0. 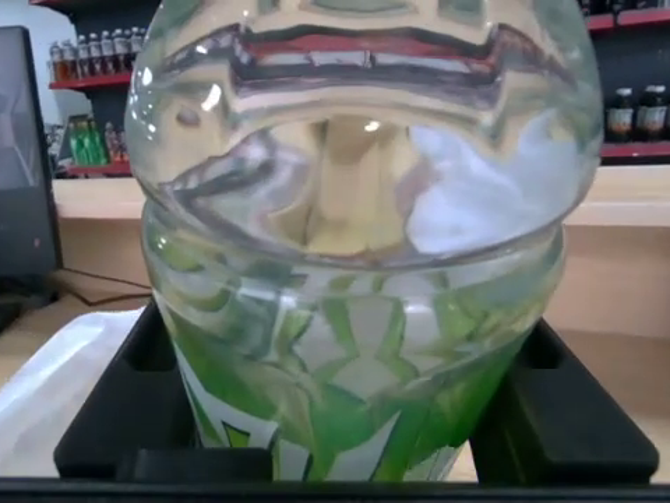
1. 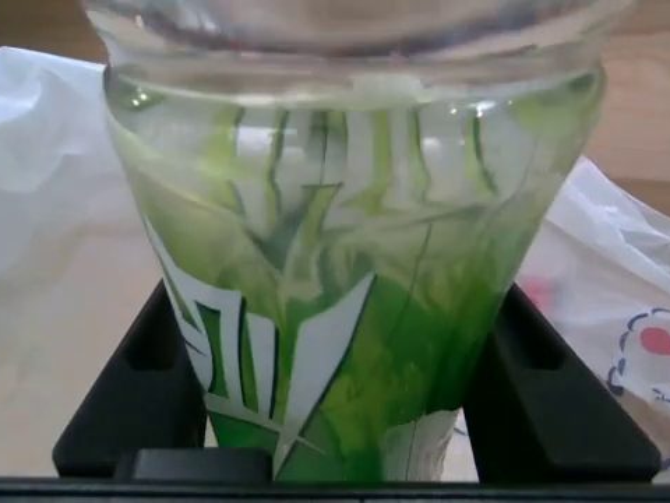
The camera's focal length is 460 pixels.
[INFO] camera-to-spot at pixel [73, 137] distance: 0.4 feet.
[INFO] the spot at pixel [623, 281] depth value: 0.6 feet.
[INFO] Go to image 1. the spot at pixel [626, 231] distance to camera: 0.6 feet.
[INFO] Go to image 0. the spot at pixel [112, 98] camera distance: 6.5 feet.
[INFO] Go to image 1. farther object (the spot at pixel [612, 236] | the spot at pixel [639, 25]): The spot at pixel [639, 25].
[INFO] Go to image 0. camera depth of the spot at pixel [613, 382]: 1.5 feet.
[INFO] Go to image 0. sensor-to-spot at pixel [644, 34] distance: 5.5 feet.
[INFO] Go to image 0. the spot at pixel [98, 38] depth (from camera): 6.1 feet.
